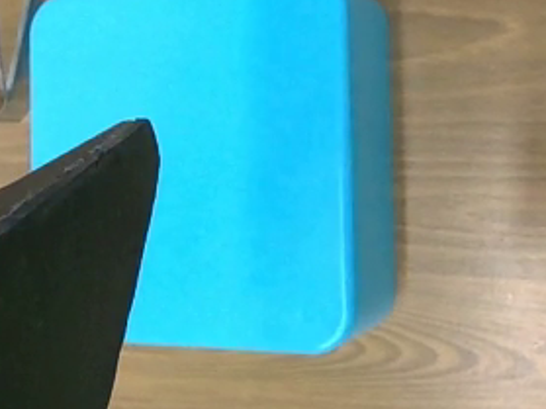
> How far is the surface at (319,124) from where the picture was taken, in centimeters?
35 centimeters.
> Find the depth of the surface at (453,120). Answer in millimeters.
391 millimeters.
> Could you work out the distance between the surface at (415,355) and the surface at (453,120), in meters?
0.12 meters.
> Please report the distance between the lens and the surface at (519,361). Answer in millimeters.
379 millimeters.
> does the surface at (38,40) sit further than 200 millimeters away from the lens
Yes.
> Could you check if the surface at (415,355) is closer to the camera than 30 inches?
Yes.
